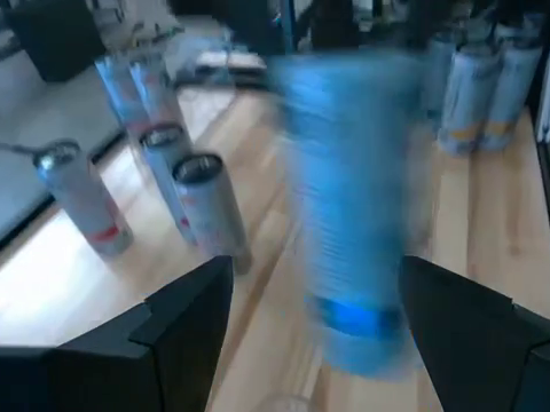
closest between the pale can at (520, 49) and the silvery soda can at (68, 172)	silvery soda can
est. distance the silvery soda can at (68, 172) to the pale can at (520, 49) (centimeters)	58.7
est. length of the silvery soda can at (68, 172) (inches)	6.4
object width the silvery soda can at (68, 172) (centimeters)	5.4
